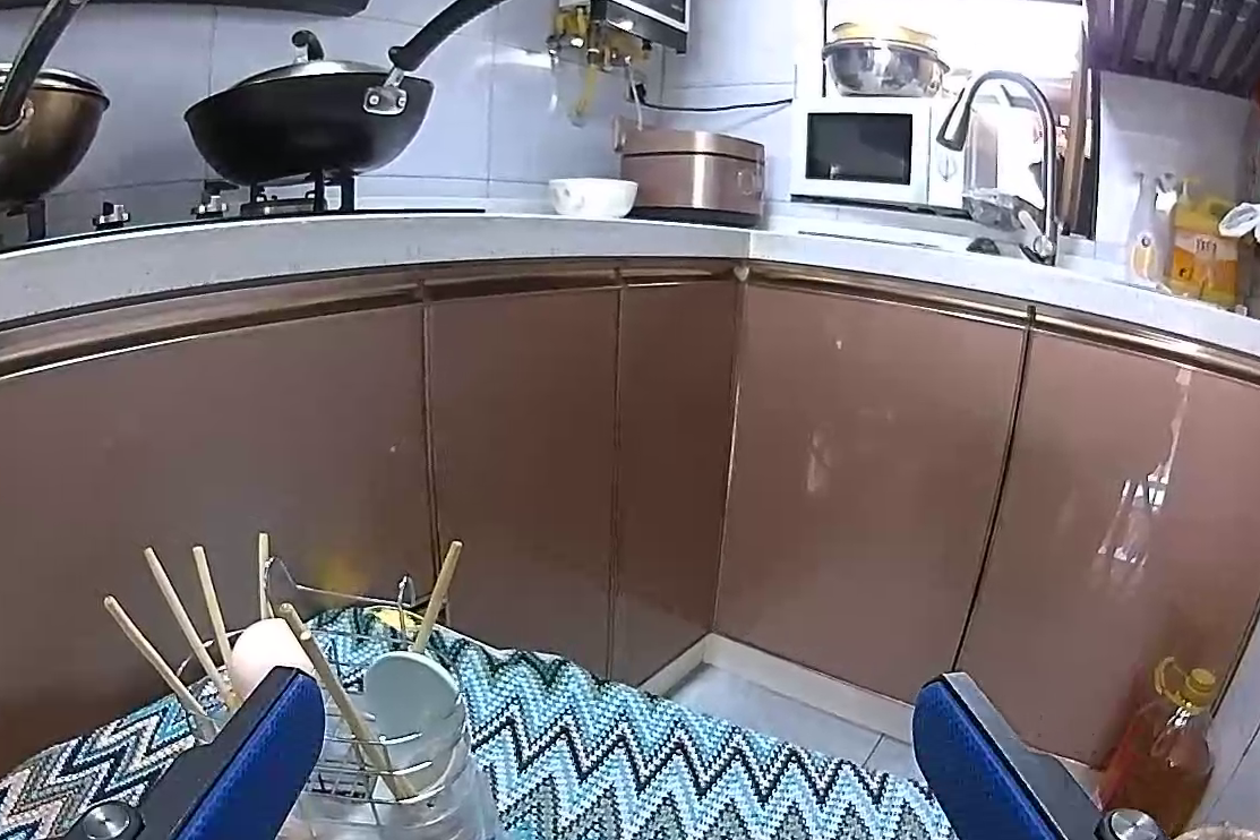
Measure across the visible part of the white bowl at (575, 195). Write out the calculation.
Real size ≈ 16.3 cm
Edges: (551, 198), (634, 198)
Apparent size = 634 - 551 = 83 px
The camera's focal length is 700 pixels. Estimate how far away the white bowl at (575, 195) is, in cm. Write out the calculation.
Distance from the camera = focal length × real size / apparent size = 700 × 16.3 / 83 = 137.5 cm
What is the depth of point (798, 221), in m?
1.512
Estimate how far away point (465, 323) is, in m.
0.647
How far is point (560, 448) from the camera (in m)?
0.809
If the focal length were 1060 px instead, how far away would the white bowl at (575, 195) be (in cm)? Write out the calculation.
Distance from the camera = focal length × real size / apparent size = 1060 × 16.3 / 83 = 208.2 cm
